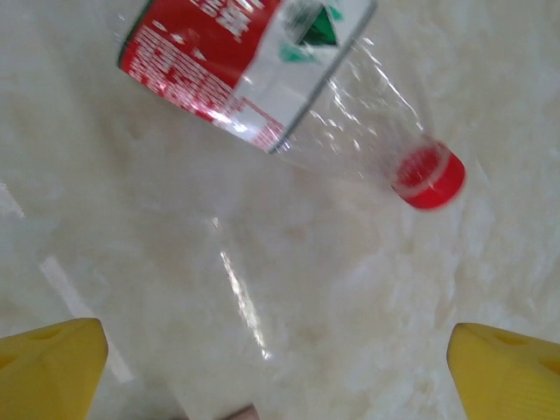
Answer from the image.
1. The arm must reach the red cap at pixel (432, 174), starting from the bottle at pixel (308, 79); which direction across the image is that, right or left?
right
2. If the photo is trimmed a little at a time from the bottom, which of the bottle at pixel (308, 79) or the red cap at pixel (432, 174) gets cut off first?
the red cap
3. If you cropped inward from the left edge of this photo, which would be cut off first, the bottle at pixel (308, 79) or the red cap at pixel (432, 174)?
the bottle
